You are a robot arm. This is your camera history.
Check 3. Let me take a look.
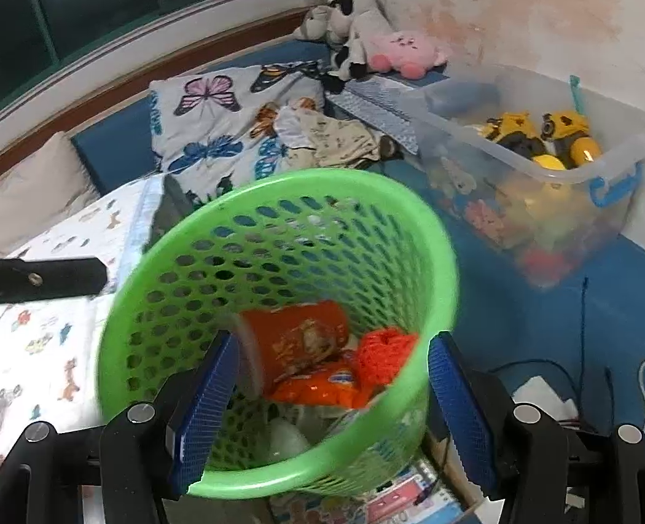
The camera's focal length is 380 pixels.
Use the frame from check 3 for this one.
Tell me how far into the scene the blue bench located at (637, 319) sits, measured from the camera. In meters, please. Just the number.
0.448

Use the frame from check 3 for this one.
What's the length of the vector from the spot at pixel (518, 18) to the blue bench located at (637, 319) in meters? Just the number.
0.645

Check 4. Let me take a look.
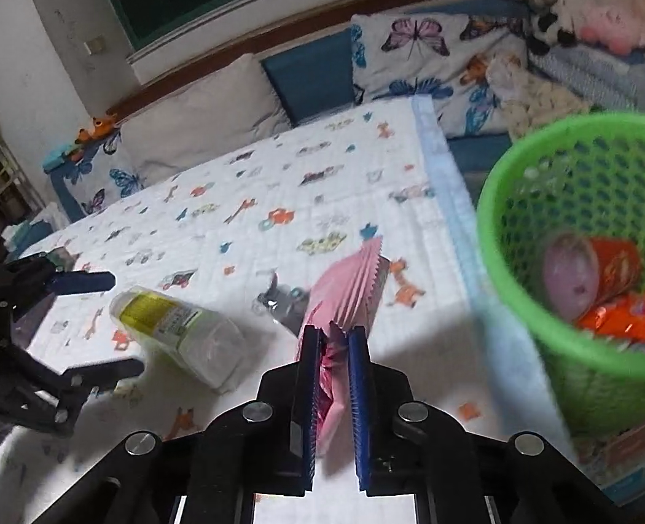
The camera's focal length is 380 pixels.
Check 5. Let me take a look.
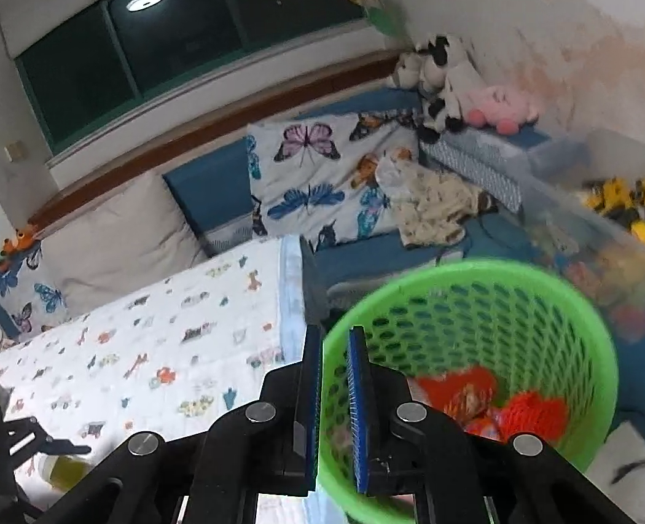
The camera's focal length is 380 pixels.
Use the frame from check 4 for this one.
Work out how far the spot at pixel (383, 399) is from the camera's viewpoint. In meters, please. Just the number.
0.090

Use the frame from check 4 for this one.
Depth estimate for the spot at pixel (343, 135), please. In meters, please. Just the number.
0.532

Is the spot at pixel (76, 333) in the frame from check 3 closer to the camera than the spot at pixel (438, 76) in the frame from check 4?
yep

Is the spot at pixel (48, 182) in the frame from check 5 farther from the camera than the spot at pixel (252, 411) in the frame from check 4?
yep

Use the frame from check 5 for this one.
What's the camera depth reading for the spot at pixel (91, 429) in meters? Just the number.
0.404

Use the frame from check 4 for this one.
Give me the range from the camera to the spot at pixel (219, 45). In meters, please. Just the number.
1.728

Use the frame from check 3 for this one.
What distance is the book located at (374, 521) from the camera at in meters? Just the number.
0.340

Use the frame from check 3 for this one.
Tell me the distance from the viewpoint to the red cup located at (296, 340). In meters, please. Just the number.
0.342

